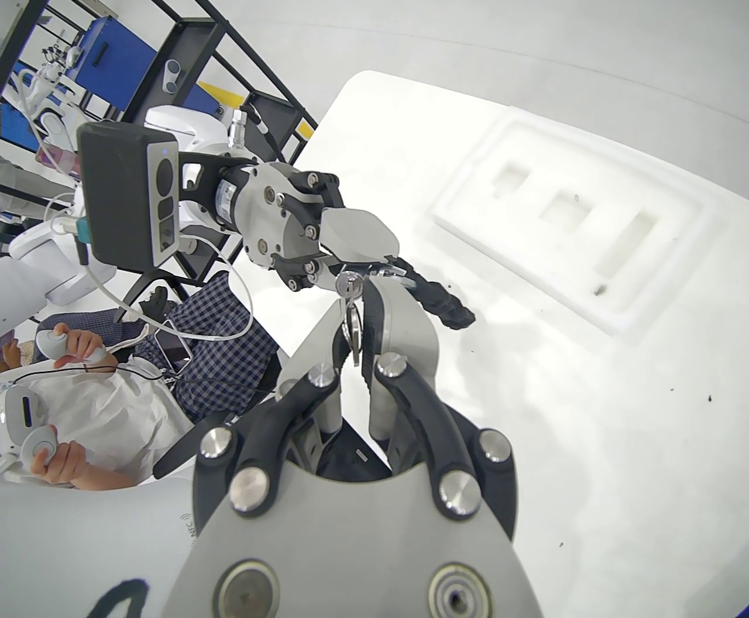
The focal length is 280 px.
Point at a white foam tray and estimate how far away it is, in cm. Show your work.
Pixel: (588, 217)
Edges: (530, 282), (618, 144)
Size in pixels = √((618 − 530)² + (282 − 144)²) = 164 px
True size ≈ 22.9 cm
Depth = focal length × true size ÷ size in pixels = 280 × 22.9 ÷ 164 = 39.1 cm
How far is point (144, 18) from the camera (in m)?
2.711
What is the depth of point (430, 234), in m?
0.484
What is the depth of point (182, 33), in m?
0.812
